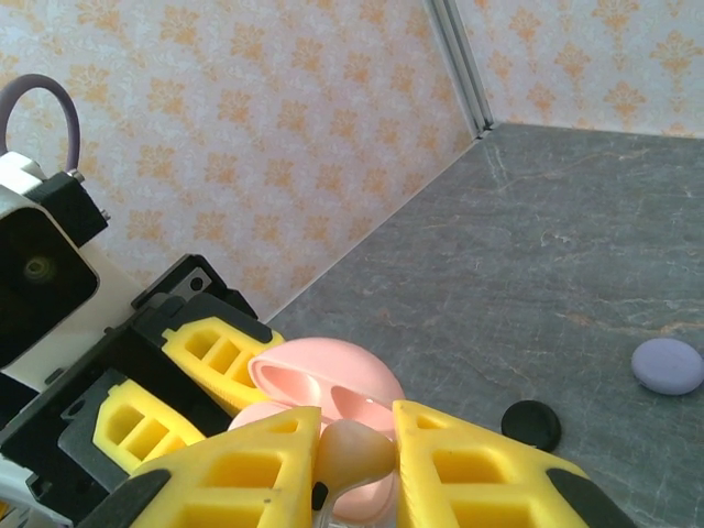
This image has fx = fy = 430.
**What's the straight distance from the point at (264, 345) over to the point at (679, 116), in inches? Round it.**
26in.

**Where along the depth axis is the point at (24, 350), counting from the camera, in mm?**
133mm.

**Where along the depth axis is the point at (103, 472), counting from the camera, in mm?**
119mm.

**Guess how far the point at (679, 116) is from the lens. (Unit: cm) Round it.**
57cm.

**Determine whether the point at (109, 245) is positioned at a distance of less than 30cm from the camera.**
No.

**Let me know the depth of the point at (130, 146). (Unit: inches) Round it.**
24in.

